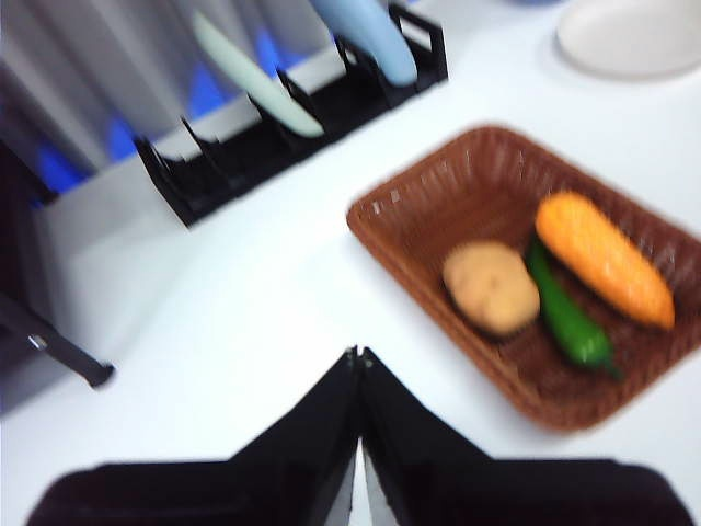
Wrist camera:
Q1. Can you work out the 3D position of the potato relative to the camera? Please use x right, y down, z forward and give the numbers in cm.
A1. (10.1, 1.3, 39.0)

